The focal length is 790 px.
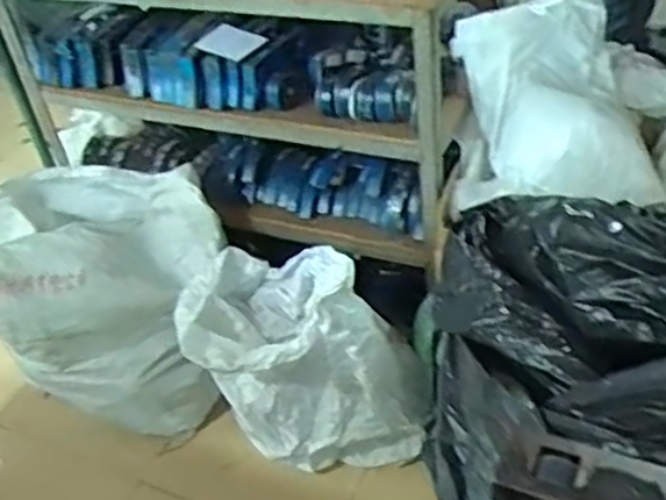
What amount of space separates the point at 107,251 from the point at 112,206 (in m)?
0.11

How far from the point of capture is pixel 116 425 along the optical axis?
188.8 cm

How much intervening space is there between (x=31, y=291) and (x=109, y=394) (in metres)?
0.29

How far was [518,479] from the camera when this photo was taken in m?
0.66

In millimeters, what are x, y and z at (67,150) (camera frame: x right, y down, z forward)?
(-725, -272, 2168)

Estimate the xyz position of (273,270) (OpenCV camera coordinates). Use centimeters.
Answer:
(-13.1, 4.5, 174.8)

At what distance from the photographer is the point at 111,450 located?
1890 mm

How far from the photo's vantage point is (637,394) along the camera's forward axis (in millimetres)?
754

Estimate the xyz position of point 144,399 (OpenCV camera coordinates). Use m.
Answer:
(-0.428, 0.340, 1.800)

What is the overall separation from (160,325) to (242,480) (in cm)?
40.8

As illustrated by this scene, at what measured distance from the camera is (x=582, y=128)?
1.48 meters

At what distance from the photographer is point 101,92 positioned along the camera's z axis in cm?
169.0

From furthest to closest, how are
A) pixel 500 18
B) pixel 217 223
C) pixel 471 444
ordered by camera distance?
pixel 217 223 → pixel 500 18 → pixel 471 444

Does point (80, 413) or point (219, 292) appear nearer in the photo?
point (219, 292)

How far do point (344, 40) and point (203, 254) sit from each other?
1.867ft

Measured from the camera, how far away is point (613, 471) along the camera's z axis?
2.122ft

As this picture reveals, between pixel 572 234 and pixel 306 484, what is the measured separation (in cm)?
100.9

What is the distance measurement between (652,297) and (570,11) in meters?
0.98

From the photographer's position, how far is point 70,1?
1.60m

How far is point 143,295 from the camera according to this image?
171.1 centimetres

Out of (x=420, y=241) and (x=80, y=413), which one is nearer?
(x=420, y=241)

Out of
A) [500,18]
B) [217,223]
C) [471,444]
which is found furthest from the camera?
[217,223]

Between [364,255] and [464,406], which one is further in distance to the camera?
[364,255]
